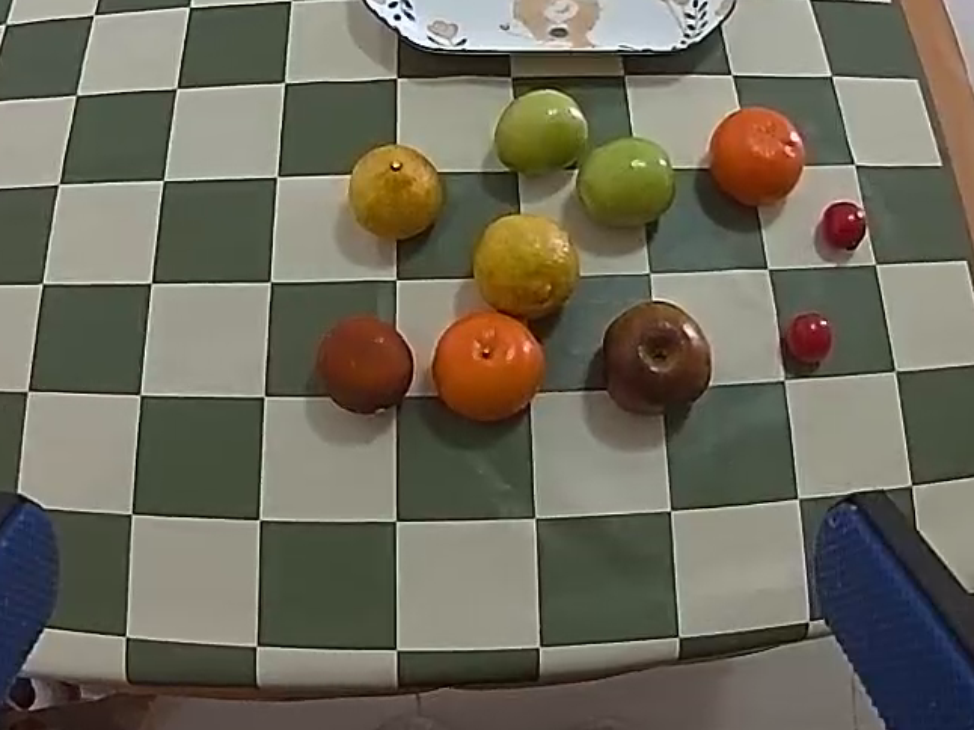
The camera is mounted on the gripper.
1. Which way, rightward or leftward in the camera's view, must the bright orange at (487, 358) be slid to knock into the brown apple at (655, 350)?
rightward
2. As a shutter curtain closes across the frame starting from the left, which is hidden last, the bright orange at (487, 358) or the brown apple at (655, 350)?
the brown apple
